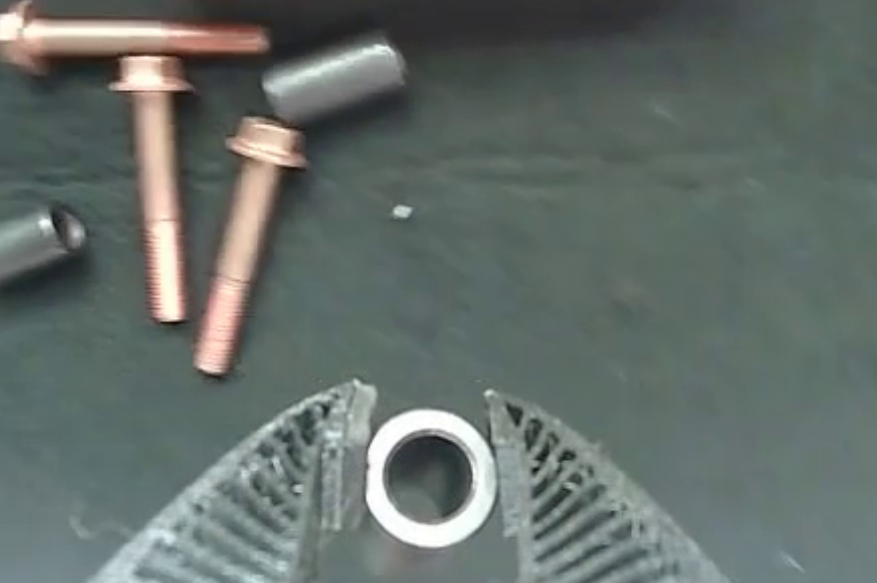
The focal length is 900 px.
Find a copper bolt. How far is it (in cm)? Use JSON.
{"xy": [274, 145], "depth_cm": 25.9}
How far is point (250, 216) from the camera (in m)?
0.263
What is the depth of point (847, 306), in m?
0.252
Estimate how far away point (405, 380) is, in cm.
27.2
